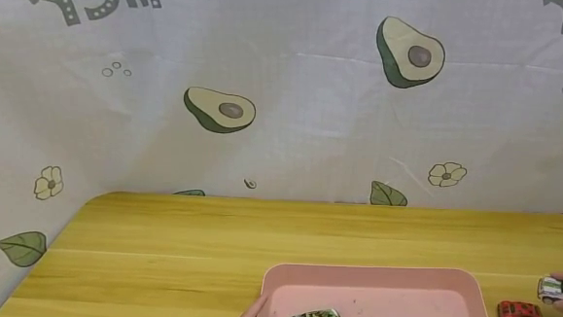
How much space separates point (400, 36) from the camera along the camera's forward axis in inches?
21.09

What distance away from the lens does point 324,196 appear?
0.73 meters

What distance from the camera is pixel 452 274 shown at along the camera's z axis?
22.62 inches

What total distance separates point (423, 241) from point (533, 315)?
0.18m

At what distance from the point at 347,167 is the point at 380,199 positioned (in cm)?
9.3

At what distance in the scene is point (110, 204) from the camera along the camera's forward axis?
77.3cm

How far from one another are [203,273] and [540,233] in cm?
49.6

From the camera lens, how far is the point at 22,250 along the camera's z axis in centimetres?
65.3

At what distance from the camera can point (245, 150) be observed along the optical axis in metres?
0.70

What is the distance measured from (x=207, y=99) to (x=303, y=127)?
13.8cm

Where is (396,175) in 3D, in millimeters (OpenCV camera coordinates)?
(178, 30, 684)

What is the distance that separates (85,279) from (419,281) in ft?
1.46

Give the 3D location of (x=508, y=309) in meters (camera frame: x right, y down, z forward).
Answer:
(0.276, 0.204, 0.518)

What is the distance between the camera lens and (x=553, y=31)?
1.662 ft

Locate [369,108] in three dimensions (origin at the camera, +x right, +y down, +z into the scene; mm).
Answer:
(121, -76, 605)

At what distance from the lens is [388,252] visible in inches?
24.35

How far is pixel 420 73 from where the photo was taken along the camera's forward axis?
1.843 feet
